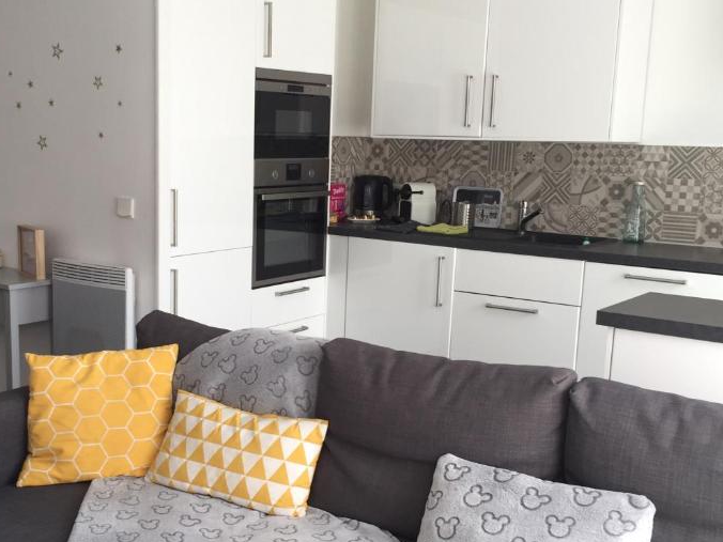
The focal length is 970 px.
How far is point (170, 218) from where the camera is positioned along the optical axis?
387cm

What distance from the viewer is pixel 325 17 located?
4.64m

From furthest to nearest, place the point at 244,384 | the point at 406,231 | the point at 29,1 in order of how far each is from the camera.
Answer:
the point at 406,231, the point at 29,1, the point at 244,384

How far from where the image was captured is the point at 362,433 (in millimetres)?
2407

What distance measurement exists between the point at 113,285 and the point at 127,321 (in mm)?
157

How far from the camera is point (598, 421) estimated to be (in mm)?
2133

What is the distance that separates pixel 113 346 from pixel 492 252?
1741 millimetres

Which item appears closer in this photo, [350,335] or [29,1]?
[29,1]

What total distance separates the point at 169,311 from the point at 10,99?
3.98 feet

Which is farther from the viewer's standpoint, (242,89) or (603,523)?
(242,89)

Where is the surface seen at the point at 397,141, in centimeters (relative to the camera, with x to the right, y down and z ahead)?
(19, -71, 533)

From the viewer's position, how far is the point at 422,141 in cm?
525

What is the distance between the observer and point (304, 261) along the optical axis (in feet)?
15.7

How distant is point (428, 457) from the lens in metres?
2.31

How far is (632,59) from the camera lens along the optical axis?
4365mm

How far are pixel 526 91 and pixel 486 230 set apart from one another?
82 centimetres

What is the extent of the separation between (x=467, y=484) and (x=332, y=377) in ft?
1.67

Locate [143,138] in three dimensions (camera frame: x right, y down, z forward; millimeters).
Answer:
(-862, -525, 3794)

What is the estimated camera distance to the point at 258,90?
4292 mm

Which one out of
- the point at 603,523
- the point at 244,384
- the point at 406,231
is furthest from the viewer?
the point at 406,231

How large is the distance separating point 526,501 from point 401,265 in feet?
8.92

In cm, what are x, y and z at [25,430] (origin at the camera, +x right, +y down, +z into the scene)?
(-94, 45, 264)

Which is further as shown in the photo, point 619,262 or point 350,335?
point 350,335
